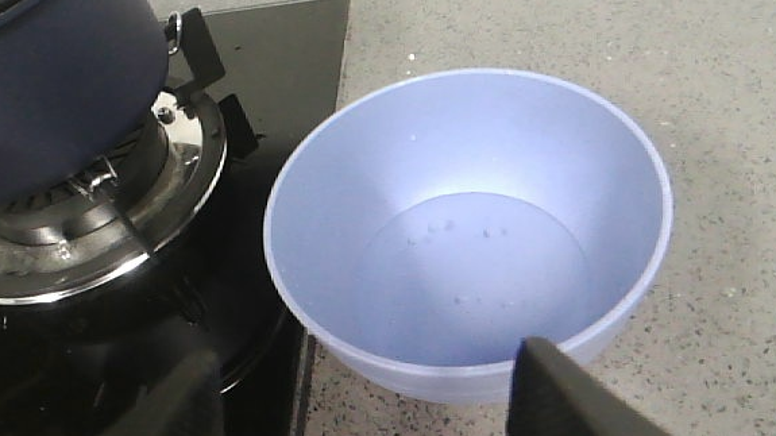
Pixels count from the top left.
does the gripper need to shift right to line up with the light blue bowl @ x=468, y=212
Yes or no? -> yes
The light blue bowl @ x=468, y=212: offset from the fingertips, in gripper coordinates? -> 52 millimetres to the right, 43 millimetres down, 203 millimetres forward
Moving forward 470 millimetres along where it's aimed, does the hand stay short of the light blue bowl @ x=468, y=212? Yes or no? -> no
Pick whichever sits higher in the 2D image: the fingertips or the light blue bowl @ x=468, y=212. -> the light blue bowl @ x=468, y=212
